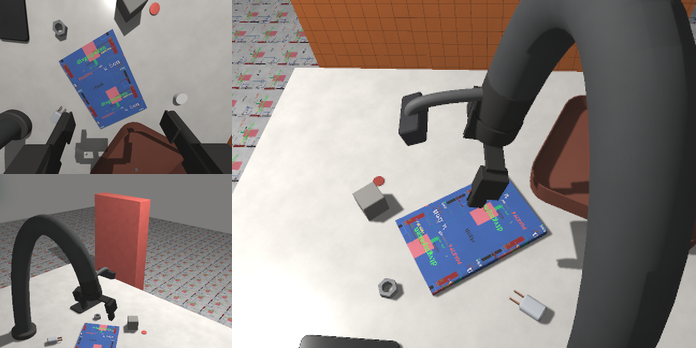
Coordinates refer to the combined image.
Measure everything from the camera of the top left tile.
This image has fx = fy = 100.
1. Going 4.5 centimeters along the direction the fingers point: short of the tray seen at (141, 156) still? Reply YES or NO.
YES.
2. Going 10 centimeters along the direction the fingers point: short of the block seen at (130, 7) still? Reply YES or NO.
YES.
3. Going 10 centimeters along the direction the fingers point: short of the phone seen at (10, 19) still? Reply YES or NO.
YES.
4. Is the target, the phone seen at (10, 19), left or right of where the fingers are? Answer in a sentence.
The side of the gripper that the phone seen at (10, 19) is on is the left.
